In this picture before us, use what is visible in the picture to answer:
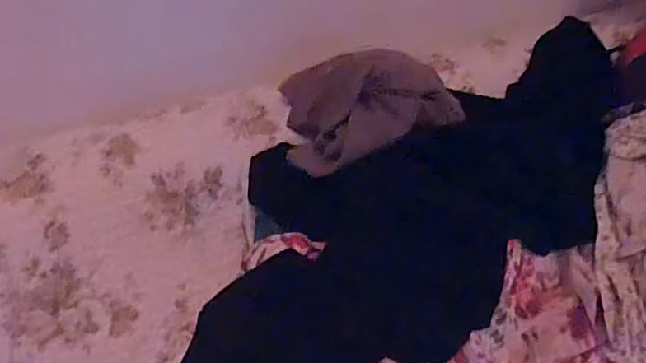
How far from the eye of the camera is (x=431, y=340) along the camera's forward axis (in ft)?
2.166

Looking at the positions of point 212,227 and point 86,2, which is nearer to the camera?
point 212,227

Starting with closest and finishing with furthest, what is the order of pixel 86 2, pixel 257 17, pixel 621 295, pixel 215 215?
pixel 621 295 → pixel 215 215 → pixel 86 2 → pixel 257 17

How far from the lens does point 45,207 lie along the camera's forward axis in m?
0.706

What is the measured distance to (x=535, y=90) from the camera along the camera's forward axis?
2.913 feet

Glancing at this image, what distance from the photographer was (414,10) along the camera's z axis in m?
1.071

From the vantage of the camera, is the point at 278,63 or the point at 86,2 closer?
the point at 86,2

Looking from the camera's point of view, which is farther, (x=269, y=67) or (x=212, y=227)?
(x=269, y=67)

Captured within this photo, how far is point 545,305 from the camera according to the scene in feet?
2.318

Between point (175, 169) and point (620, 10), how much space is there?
0.709 metres

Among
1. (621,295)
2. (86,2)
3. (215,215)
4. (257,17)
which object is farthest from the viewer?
(257,17)

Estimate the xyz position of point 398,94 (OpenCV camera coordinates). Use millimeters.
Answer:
(87, -100, 708)

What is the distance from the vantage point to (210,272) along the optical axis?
0.780 metres

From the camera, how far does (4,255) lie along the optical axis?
694mm

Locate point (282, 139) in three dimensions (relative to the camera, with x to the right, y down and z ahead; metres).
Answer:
(-0.051, -0.052, 0.768)

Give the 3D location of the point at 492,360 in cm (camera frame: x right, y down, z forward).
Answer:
(18.9, 20.0, 68.8)

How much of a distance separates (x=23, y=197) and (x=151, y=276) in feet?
0.550

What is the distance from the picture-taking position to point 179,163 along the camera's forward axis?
74.9 centimetres

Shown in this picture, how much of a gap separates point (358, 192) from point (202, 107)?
240 mm

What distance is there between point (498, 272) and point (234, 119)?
373mm

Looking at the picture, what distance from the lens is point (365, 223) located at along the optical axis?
731mm

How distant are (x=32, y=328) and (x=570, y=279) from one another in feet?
2.034

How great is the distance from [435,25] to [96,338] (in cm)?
74.0
